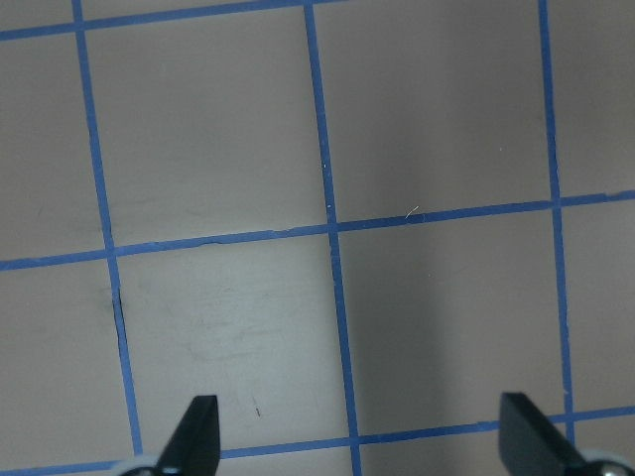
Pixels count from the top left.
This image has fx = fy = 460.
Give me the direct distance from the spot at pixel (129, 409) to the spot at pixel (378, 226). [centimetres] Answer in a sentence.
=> A straight line from the spot at pixel (129, 409) to the spot at pixel (378, 226) would be 34.1 cm long.
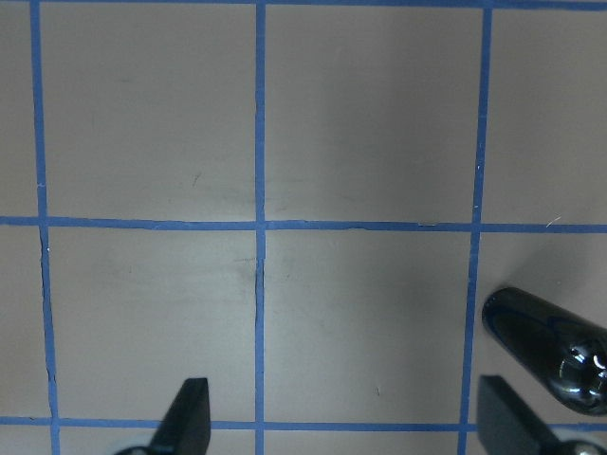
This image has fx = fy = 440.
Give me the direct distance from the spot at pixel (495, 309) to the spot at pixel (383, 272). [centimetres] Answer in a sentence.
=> A straight line from the spot at pixel (495, 309) to the spot at pixel (383, 272) would be 12.5 cm long.
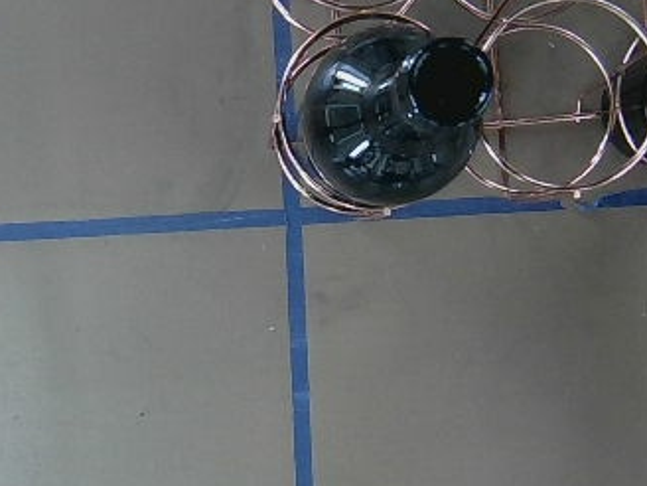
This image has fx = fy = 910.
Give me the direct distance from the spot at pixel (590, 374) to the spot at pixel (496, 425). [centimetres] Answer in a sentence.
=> A straight line from the spot at pixel (590, 374) to the spot at pixel (496, 425) would be 6.2 cm long.
